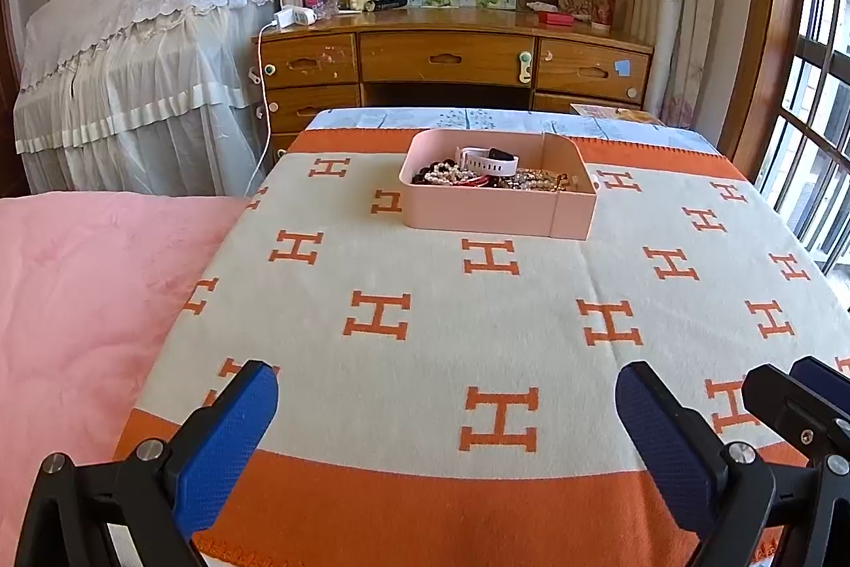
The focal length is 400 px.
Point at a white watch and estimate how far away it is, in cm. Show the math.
Location: (488, 162)
Edge pixels: (458, 157), (517, 166)
Span in pixels = √((517 - 458)² + (166 - 157)²) = 60 px
Real span ≈ 5.9 cm
Distance = focal length · real span / span in pixels = 400 · 5.9 / 60 = 39.3 cm
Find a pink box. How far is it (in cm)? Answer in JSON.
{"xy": [498, 213], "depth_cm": 35.2}
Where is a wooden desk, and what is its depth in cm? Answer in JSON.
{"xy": [445, 59], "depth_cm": 102.4}
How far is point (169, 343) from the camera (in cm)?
26.2
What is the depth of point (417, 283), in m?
0.318
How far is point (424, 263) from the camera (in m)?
0.337
